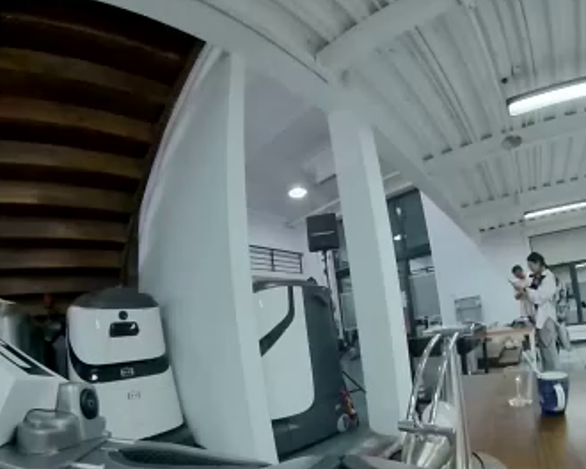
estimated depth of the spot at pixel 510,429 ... 0.34 meters
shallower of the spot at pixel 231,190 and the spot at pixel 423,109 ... the spot at pixel 231,190
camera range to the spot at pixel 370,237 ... 1.63 meters
